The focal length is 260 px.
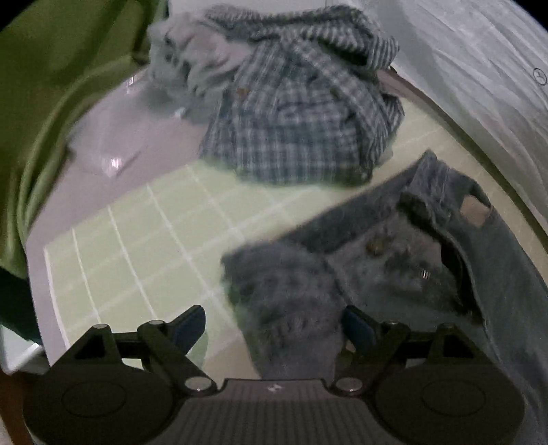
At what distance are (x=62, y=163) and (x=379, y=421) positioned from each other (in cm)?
38.5

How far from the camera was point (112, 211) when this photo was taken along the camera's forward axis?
210 millimetres

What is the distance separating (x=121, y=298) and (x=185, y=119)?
9.10 inches

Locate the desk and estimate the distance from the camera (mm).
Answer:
(163,153), 252 mm

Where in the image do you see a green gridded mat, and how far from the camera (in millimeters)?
[144, 236], 201 millimeters

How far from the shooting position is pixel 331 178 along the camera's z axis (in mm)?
246

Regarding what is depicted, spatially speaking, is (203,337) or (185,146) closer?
(203,337)

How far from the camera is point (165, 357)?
7.0cm

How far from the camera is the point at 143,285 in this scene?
17.9 cm

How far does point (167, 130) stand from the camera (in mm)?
272

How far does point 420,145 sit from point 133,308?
41.4 centimetres

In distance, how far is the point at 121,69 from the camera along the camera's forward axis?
266 millimetres

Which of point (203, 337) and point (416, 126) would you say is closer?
point (203, 337)

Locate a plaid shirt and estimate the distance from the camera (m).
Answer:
[294,119], 0.210 m

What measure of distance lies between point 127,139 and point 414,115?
465 millimetres

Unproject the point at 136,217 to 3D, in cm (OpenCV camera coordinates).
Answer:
(-12.5, -2.5, 20.9)

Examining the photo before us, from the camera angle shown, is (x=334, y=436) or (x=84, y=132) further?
(x=84, y=132)

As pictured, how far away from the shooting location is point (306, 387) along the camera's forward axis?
0.06 metres

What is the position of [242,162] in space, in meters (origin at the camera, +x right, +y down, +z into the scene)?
(-0.029, -0.077, 0.230)

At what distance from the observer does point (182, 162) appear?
0.25 metres
